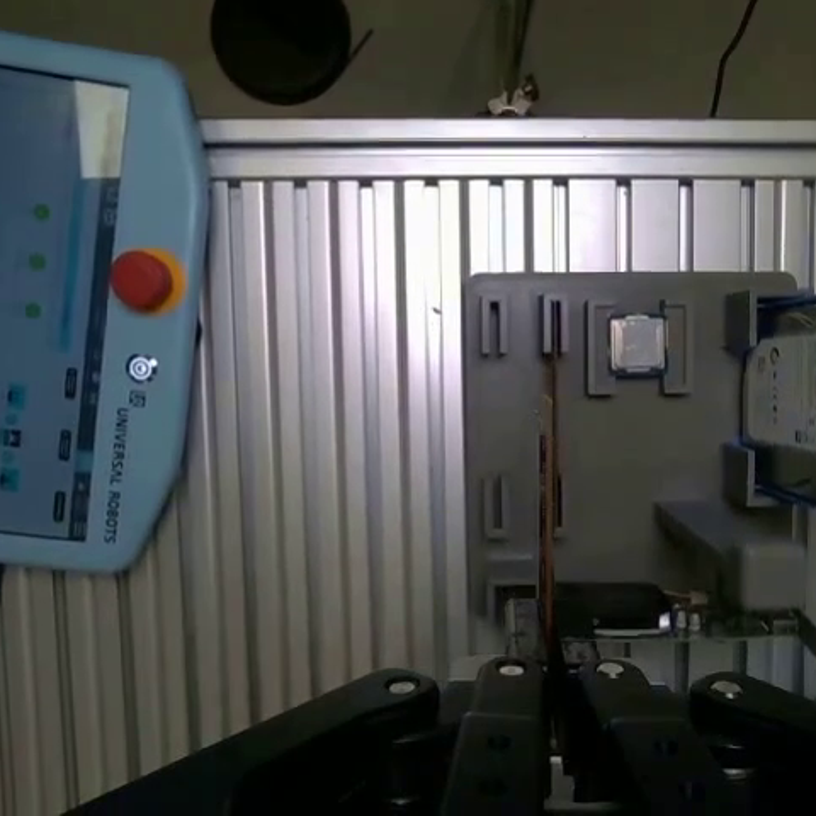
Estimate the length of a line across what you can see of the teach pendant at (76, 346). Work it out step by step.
Physical size: about 29.1 cm
Opposite edges: (76, 46), (76, 570)
Size in pixels = 570 - 46 = 524 px
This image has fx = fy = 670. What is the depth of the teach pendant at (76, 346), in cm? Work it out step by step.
Distance = focal length * physical size / size in pixels = 670 * 29.1 / 524 = 37.2 cm
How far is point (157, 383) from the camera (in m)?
0.379
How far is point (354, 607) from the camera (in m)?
0.426
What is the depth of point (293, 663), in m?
0.428
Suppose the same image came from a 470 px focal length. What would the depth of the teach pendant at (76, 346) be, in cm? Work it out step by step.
Distance = focal length * physical size / size in pixels = 470 * 29.1 / 524 = 26.1 cm
